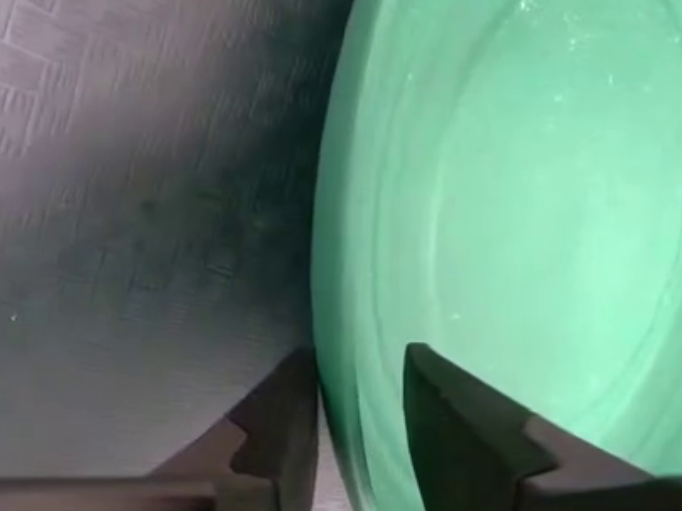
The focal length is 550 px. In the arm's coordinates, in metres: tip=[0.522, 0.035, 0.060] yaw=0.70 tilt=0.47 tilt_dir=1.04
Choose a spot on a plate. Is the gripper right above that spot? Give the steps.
Plate: pixel (574, 186)
Spot straight below the gripper: (271, 314)
Gap right in the image ~ 0.080 m
Gap up in the image ~ 0.035 m
Image right, in the arm's axes = (cos(yaw), sin(yaw)) = (cos(0.70), sin(0.70)) = (0.765, 0.644)
Image up, in the arm's axes = (-sin(yaw), cos(yaw)) = (-0.644, 0.765)
Move = gap right * image right + gap up * image up = 0.080 * (0.765, 0.644) + 0.035 * (-0.644, 0.765) = (0.039, 0.078) m
Target = tip + move = (0.522, 0.035) + (0.039, 0.078) = (0.561, 0.113) m
Distance to move = sqrt(0.039**2 + 0.078**2) = 0.087 m
Lined up (within 0.02 m)? 0.087 >= 0.02, so no
